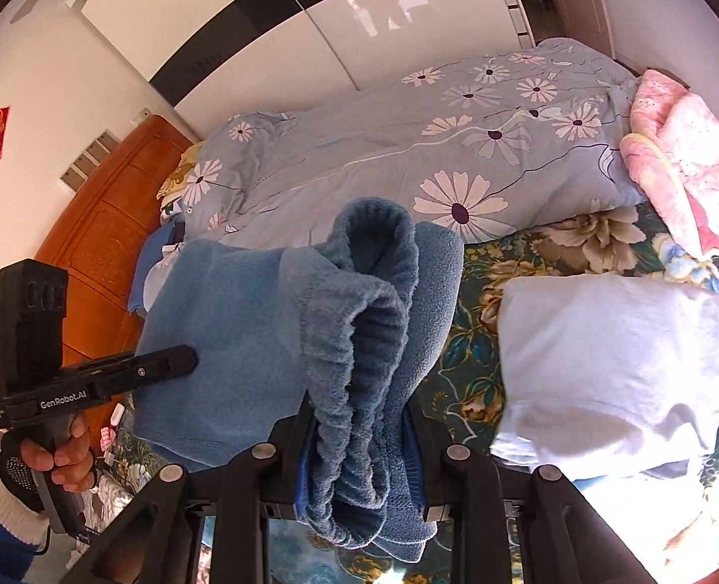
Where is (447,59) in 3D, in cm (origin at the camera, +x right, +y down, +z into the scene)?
(45.8, -122.0, 123.1)

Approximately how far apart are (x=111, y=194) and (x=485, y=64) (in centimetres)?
172.9

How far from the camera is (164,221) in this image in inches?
47.71

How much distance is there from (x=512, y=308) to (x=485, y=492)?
22.3 cm

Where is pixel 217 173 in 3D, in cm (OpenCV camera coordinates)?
(-59.6, -51.1, 114.7)

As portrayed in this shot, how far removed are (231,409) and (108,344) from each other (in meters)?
1.26

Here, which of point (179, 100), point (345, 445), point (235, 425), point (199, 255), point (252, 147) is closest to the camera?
point (345, 445)

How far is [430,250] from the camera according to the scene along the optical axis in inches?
5.09

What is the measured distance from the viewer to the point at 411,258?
0.11m

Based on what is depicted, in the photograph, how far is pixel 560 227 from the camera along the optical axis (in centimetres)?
48.6

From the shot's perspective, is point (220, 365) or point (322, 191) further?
point (322, 191)

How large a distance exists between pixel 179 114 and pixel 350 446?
7.615ft

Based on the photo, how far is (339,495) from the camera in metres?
0.09

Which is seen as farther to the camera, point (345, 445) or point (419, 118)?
point (419, 118)

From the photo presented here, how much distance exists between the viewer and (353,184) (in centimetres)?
76.4

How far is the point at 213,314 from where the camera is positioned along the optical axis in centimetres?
18.3

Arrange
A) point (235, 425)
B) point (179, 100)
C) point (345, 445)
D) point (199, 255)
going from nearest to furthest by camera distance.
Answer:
1. point (345, 445)
2. point (235, 425)
3. point (199, 255)
4. point (179, 100)

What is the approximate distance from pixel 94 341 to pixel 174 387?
1.20m

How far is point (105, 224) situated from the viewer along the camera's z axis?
1012mm

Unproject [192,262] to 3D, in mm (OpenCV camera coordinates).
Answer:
(-120, -23, 201)

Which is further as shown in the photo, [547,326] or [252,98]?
[252,98]

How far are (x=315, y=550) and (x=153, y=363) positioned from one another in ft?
1.47

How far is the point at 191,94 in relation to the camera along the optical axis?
1.47 metres
